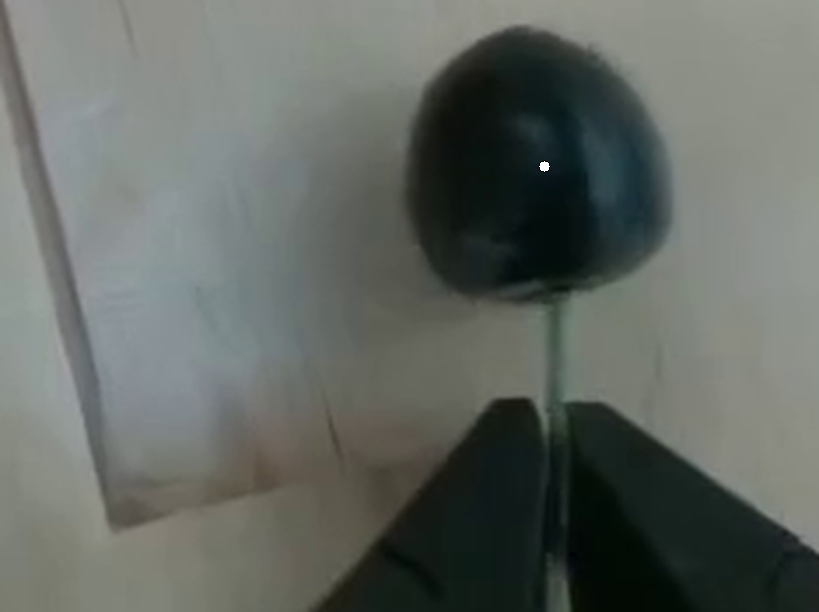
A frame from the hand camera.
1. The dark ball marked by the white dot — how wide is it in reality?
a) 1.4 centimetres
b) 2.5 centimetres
b
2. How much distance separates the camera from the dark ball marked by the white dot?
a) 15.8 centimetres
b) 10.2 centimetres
b
